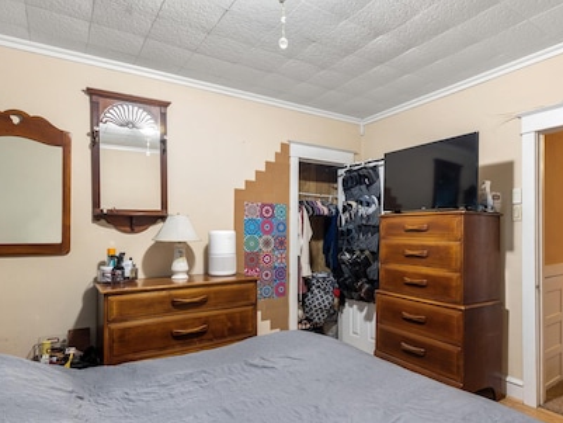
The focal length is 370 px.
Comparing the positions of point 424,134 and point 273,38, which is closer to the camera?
point 273,38

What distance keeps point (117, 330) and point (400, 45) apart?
2492mm

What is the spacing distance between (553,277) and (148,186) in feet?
10.8

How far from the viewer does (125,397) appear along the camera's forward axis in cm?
121

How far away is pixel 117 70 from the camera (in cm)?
292

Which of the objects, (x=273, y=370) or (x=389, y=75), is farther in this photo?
(x=389, y=75)

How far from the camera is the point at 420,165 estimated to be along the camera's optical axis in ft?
9.20

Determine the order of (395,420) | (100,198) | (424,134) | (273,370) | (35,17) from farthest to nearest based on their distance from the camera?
(424,134), (100,198), (35,17), (273,370), (395,420)

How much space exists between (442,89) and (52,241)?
3.17 metres

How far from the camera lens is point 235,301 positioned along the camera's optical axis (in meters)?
2.60

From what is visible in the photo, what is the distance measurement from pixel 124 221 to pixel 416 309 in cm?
224

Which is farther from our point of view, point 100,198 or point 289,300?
point 289,300

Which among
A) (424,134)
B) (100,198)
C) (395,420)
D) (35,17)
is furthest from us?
(424,134)

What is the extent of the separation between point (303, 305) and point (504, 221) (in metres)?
1.95

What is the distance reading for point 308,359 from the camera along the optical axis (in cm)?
142

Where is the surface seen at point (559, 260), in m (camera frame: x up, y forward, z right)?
(-0.41, 2.85, 2.32)

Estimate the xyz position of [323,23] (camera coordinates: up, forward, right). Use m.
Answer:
(1.09, 2.23, 0.26)

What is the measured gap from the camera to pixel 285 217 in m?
3.54

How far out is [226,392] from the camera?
3.95ft

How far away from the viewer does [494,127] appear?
2.72 meters

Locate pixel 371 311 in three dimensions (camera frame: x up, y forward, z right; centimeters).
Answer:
(-97, 348, 88)

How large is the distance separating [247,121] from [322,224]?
1.35m

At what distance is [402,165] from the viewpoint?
2960 millimetres
